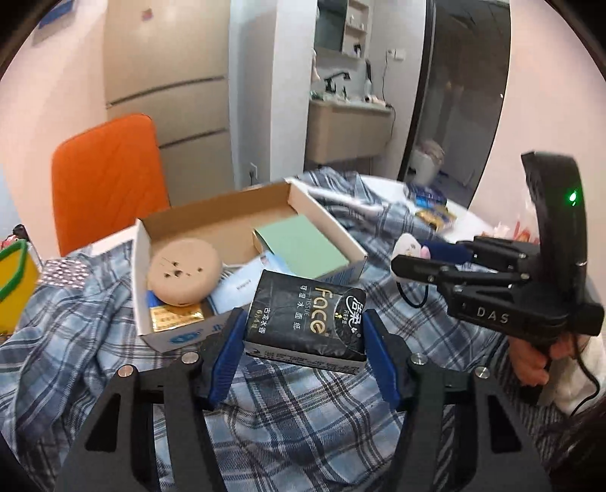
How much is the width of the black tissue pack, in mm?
56 mm
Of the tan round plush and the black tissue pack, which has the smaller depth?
the black tissue pack
